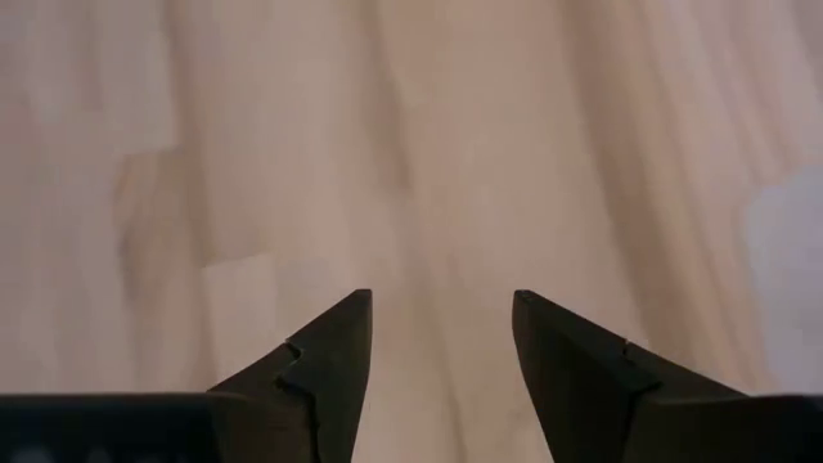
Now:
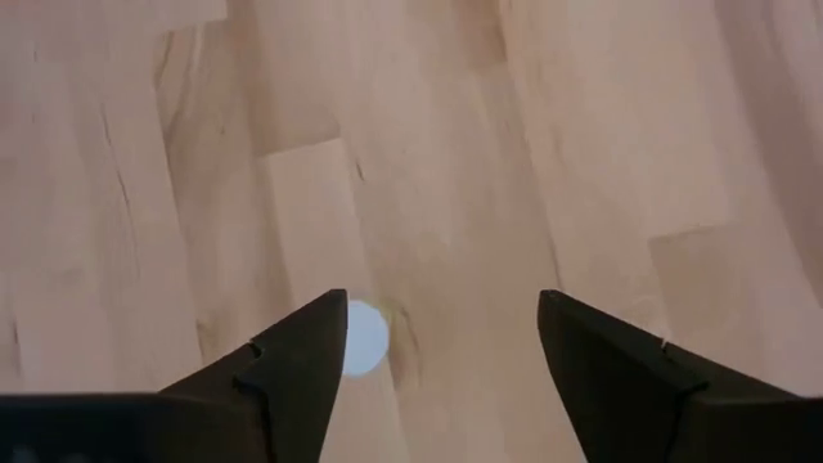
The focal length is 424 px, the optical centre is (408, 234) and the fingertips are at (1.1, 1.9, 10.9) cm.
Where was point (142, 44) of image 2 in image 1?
[104, 168]
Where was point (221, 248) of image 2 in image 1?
[163, 346]
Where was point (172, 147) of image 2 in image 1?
[126, 260]
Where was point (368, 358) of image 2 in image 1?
out of view
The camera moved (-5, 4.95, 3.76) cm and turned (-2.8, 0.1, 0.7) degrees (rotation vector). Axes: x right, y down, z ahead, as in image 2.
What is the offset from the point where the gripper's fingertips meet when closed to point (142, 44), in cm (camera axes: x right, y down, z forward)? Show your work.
In image 1: (104, 168)
Lens distortion: small
With the camera's turn undone = (104, 168) rotated by (2.8, -0.1, -0.7) degrees = (99, 150)
Shift in y = 150 - 44 = 106 px
Pixels from centre = 150 - 234 = -84 px
Depth = (focal length * move down - pixels from centre * move ahead) / shift = (424 * 4.95 - (-84) * 3.76) / 106 = (2098.8 - (-315.84)) / 106 = 2414.64 / 106 = 22.8 cm
Right of the camera ≈ -14.5 cm
Down from the camera ≈ -10.4 cm
Offset = (right, down, depth) - fingertips = (-14.5, -10.4, 22.8) - (1.1, 1.9, 10.9) = (-15.6, -12.3, 11.9) cm
Would closing now pinch that exact spot? no
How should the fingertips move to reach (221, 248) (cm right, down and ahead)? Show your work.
In image 1: (163, 346)
Lens distortion: small
With the camera's turn undone = (163, 346) rotated by (2.8, -0.1, -0.7) degrees = (166, 327)
Shift in y = 327 - 248 = 79 px
Pixels from centre = 327 - 234 = 93 px
Depth = (focal length * move down - pixels from centre * move ahead) / shift = (424 * 4.95 - 93 * 3.76) / 79 = (2098.8 - 349.68) / 79 = 1749.12 / 79 = 22.1 cm
Right of the camera = (x - centre x) * depth / focal length = (221 - 408) * 22.1 / 424 = -9.7 cm
Down from the camera = (y - centre y) * depth / focal length = (248 - 234) * 22.1 / 424 = 0.7 cm
Offset = (right, down, depth) - fingertips = (-9.7, 0.7, 22.1) - (1.1, 1.9, 10.9) = (-10.8, -1.2, 11.2) cm
Would closing now pinch that exact spot? no
